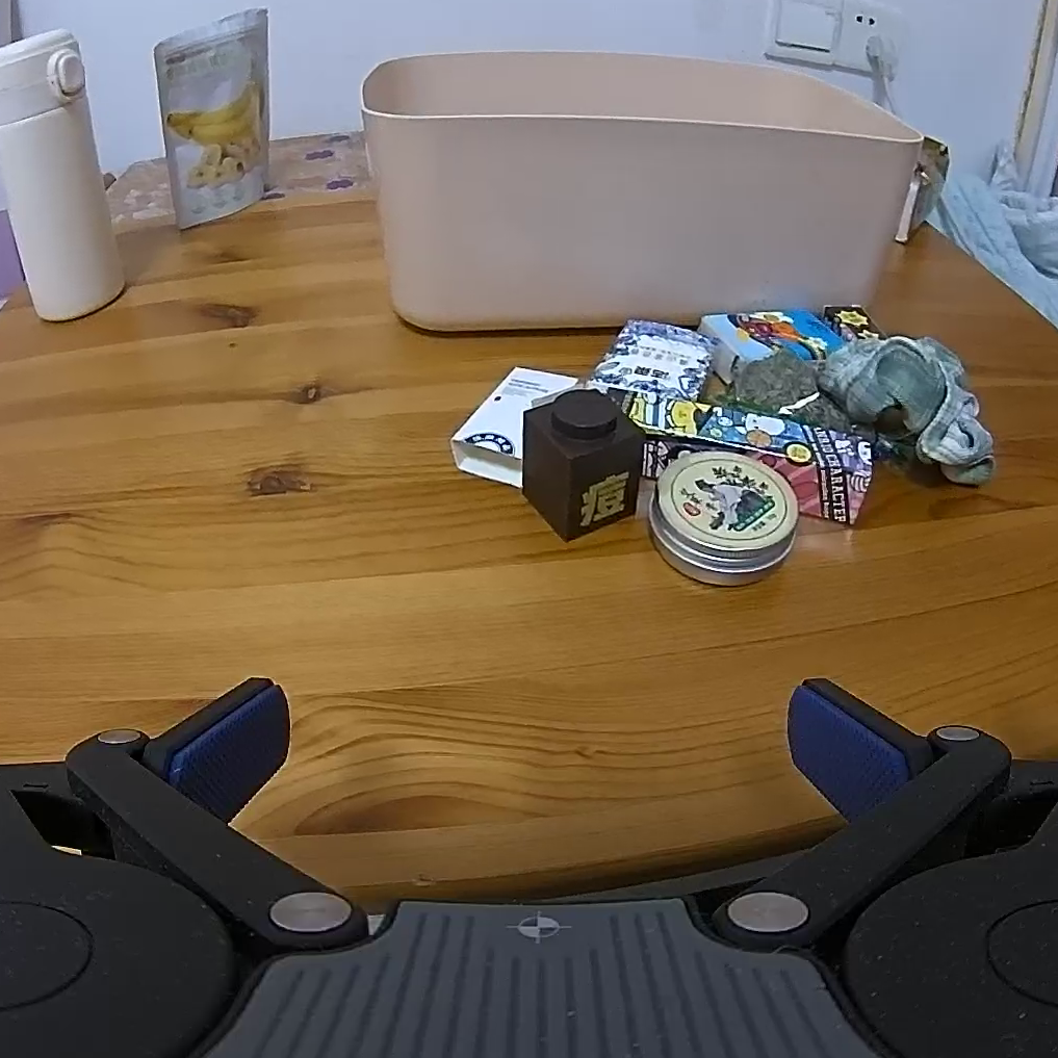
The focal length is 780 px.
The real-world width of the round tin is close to 5.3 cm.
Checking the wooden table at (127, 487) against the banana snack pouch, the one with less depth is the wooden table.
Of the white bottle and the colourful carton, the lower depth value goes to the colourful carton.
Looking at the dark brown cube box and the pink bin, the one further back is the pink bin.
